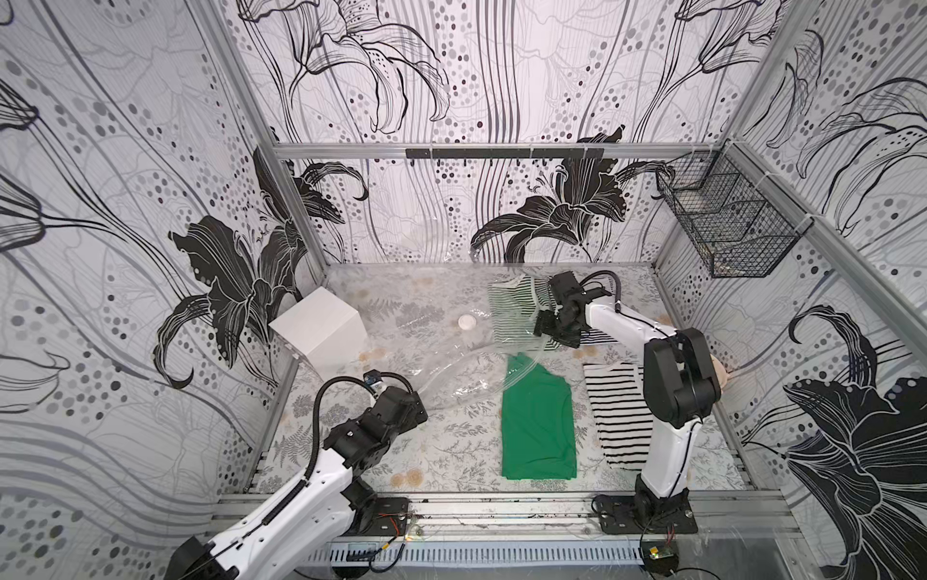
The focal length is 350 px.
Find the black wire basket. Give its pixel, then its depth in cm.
(735, 210), 91.8 cm
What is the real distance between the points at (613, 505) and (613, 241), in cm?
80.3
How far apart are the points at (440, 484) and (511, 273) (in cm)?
68.7
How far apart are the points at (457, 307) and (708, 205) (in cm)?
76.2
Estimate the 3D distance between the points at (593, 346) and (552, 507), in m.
0.443
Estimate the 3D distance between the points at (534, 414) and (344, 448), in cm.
48.7
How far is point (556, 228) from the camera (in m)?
1.166
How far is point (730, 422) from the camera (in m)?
0.931
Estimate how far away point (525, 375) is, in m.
0.941
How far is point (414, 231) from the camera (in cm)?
117.3
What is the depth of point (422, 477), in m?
0.809
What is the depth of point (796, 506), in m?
0.738
